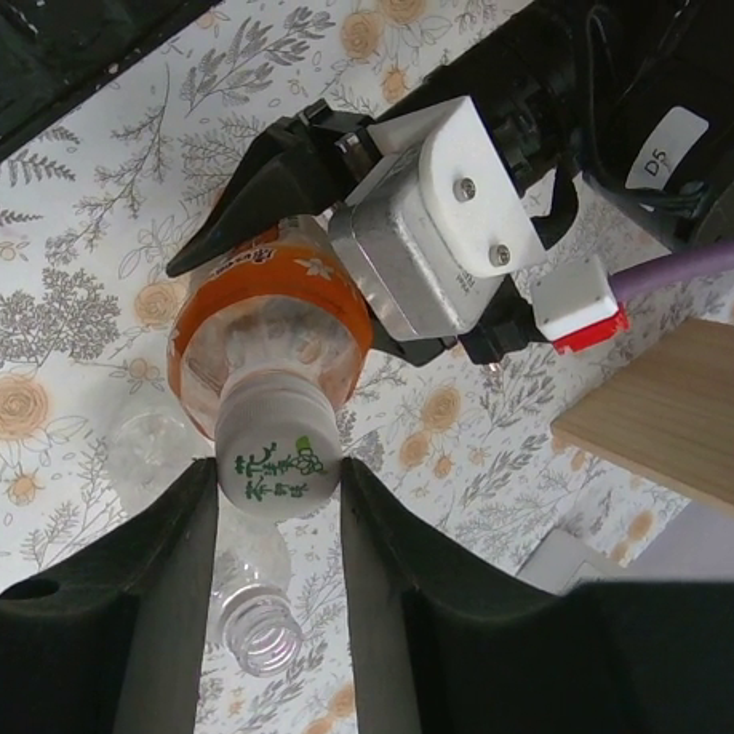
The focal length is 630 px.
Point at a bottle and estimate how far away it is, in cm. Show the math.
Position in the image: (272, 335)
Edges: (192, 419), (372, 328)
Size in the image = √((372 − 192)² + (419 − 328)²) = 202 px
True size ≈ 5.9 cm
Distance from the camera = focal length × true size ÷ size in the image = 630 × 5.9 ÷ 202 = 18.4 cm
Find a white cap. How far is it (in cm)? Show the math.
Position in the image: (275, 432)
Edges: (268, 373), (286, 517)
Size in the image = √((286 − 268)² + (517 − 373)²) = 145 px
True size ≈ 3.4 cm
Distance from the camera = focal length × true size ÷ size in the image = 630 × 3.4 ÷ 145 = 14.8 cm
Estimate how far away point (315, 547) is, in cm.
51.0
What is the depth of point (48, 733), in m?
0.050
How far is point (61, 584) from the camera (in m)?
0.074
